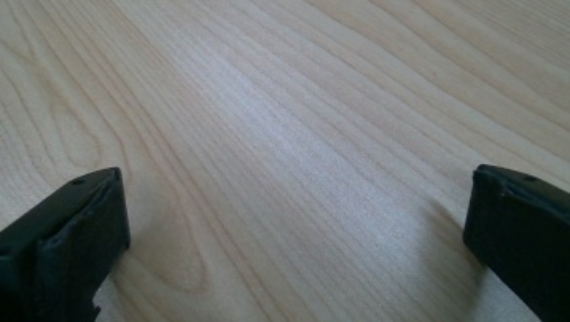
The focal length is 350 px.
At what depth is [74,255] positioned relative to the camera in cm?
6.0

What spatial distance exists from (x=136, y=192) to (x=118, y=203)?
2.3 cm

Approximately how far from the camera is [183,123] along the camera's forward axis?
110 millimetres

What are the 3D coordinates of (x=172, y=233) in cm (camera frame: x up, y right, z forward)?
(-2.0, -3.1, 9.5)

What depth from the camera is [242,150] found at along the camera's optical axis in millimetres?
107

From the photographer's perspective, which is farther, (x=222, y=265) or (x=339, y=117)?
(x=339, y=117)

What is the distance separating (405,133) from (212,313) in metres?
0.078

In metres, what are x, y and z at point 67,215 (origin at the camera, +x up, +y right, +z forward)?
(-0.010, -0.039, 0.060)

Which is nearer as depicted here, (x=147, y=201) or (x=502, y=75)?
(x=147, y=201)

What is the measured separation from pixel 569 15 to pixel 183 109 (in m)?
0.153

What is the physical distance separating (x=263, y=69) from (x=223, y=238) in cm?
6.0

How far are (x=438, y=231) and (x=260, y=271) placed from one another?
5.1 cm

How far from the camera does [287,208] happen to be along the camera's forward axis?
10.0cm

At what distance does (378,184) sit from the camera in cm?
10.5

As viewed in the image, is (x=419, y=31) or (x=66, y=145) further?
(x=419, y=31)

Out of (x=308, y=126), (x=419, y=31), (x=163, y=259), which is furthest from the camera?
(x=419, y=31)

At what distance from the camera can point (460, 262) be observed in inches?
3.79

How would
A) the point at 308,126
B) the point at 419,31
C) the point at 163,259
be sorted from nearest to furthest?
the point at 163,259
the point at 308,126
the point at 419,31

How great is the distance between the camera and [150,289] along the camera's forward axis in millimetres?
88

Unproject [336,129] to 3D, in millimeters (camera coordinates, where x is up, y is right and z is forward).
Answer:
(10, 16, 112)

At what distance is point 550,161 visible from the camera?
0.365ft

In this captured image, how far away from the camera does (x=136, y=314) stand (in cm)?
8.6
